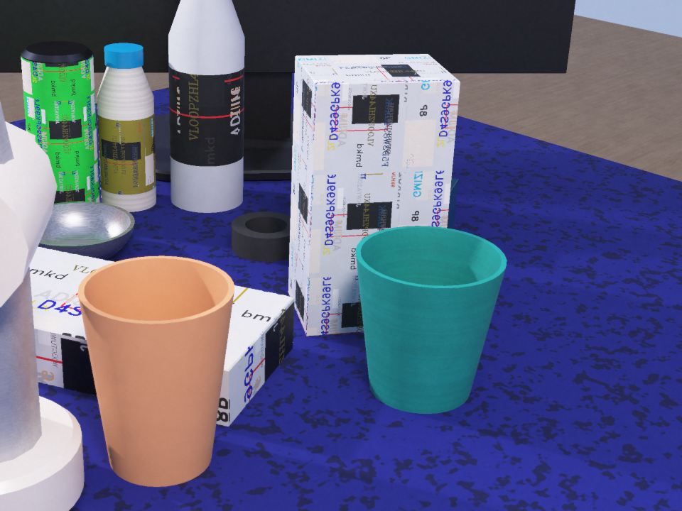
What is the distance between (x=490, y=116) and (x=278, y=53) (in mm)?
3018

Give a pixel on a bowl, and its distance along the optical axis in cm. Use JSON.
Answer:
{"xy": [87, 228], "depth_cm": 86.4}

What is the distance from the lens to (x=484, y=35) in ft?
3.48

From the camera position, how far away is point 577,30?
17.312 ft

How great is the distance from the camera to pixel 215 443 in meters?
0.62

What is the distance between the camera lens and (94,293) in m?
0.58

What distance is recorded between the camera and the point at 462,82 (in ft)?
14.32

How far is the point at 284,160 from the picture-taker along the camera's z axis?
1.02 m

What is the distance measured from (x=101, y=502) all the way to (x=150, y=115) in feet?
1.34

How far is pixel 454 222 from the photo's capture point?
91.9 centimetres

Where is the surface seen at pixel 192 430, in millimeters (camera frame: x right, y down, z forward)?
(-75, 89, 576)

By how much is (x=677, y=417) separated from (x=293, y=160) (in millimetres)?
291

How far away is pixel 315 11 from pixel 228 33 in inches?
6.61

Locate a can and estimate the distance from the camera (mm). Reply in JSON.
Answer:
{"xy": [63, 114], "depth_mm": 855}

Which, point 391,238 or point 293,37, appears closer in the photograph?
point 391,238

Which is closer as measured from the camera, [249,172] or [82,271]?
[82,271]

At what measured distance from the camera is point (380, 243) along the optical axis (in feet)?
2.24

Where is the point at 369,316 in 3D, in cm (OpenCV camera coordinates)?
(1.6, 3.5, 65.0)

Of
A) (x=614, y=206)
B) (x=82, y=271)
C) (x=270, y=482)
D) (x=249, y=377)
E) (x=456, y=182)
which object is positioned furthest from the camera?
(x=614, y=206)
